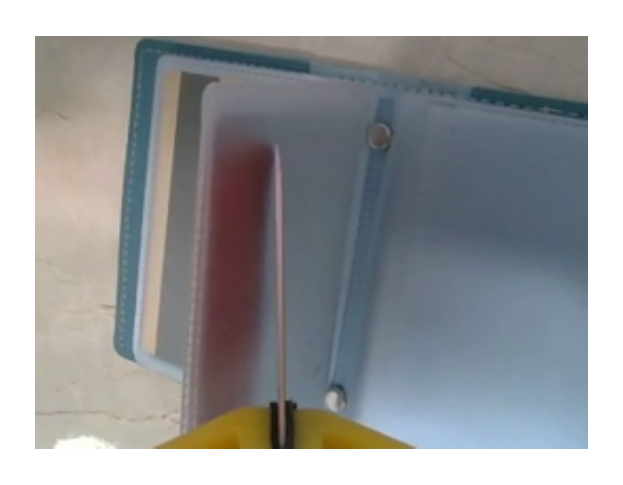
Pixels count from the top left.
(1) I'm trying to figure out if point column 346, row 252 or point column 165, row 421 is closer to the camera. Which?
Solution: Point column 346, row 252
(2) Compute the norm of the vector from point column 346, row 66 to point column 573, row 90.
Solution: 2.1 inches
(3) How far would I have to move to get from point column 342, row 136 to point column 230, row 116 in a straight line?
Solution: 1.6 inches
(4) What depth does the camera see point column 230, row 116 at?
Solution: 4.2 inches
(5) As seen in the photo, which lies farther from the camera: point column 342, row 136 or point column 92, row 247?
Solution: Point column 92, row 247
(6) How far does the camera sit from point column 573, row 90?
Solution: 5.5 inches
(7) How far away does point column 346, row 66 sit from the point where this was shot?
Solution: 6.4 inches
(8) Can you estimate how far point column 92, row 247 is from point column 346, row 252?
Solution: 4.1 inches
